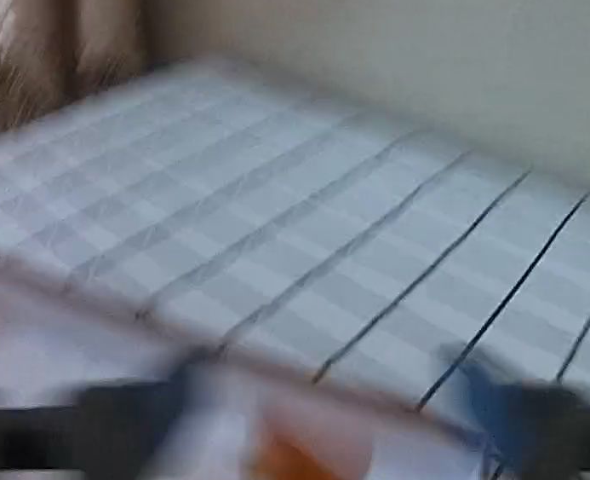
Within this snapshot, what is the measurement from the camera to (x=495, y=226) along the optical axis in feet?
1.307

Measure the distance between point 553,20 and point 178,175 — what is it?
285 mm

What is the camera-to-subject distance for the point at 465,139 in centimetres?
48.1

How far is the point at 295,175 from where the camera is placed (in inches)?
17.51

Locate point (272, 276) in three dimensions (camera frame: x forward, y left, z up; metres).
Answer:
(0.352, 0.012, -0.020)

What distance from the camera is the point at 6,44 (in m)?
0.589

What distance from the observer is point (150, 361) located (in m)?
0.263

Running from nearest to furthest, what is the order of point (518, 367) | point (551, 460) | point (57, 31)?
point (551, 460)
point (518, 367)
point (57, 31)

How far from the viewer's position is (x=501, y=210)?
41.4cm

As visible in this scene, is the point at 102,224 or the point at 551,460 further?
the point at 102,224

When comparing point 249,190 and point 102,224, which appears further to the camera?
point 249,190

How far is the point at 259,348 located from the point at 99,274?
106 mm

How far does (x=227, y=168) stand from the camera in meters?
0.448

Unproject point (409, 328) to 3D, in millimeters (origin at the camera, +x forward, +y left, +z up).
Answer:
(321, -59, -46)

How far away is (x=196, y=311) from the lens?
326 mm

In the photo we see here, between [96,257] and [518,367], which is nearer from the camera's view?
[518,367]

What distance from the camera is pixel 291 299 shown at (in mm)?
338

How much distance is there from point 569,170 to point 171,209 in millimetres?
283

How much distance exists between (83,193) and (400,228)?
21.2cm

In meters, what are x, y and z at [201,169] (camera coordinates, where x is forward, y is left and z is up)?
(0.446, 0.067, 0.050)

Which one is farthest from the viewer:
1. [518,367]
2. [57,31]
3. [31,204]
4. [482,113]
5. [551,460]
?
[57,31]

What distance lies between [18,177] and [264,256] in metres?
0.199

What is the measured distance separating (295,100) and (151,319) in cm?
34.3
